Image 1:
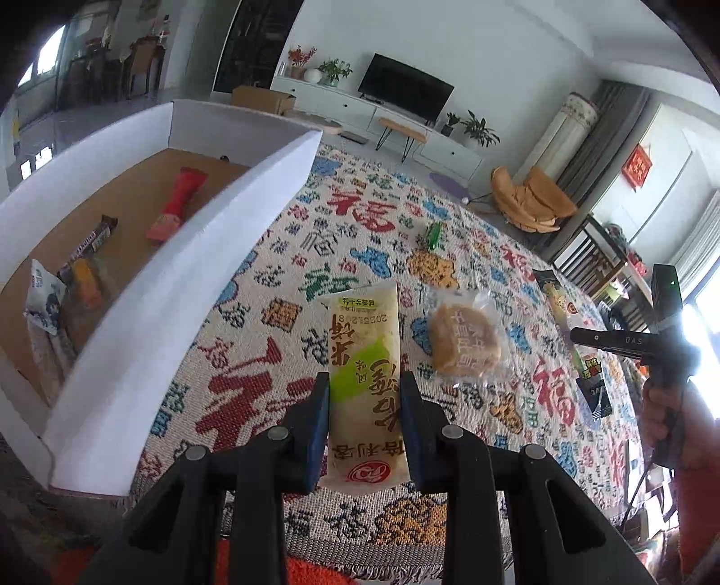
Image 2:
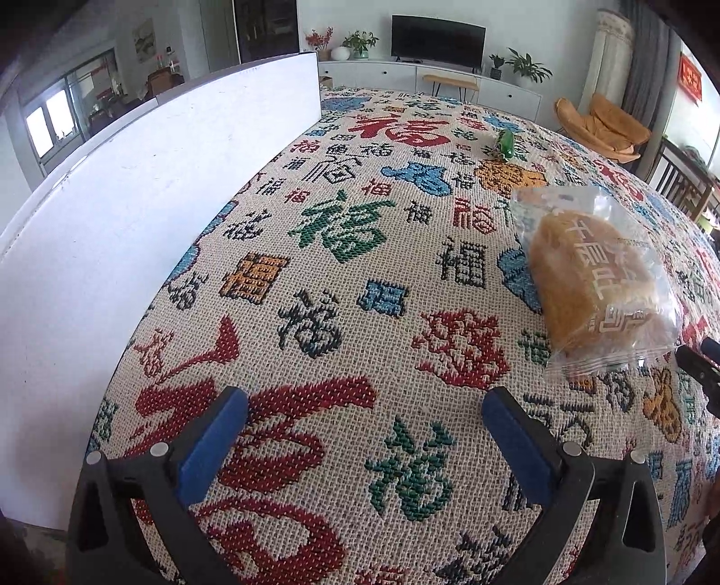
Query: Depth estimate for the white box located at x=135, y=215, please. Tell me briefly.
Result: It's about 0.107 m away.
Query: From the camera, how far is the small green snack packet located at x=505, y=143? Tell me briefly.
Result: I'd say 0.226 m.
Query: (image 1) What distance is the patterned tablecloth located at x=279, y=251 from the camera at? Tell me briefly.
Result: I'd estimate 0.305 m.
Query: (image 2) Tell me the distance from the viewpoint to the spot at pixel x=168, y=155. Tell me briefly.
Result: 0.114 m.
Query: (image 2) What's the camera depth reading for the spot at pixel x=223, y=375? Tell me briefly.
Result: Depth: 0.113 m.
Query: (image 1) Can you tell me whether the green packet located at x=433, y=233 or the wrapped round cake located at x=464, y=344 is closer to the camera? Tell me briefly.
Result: The wrapped round cake is nearer the lens.
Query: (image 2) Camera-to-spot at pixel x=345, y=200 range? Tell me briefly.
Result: Maybe 0.185 m.
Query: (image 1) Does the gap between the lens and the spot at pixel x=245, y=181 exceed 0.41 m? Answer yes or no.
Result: No
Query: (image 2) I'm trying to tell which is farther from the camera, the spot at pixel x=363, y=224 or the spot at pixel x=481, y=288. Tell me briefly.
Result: The spot at pixel x=363, y=224, I'd say.
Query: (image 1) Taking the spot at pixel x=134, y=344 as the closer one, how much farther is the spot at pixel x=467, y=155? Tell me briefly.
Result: by 2.195 m
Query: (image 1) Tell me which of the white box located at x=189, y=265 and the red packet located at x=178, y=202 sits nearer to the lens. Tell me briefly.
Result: That would be the white box.
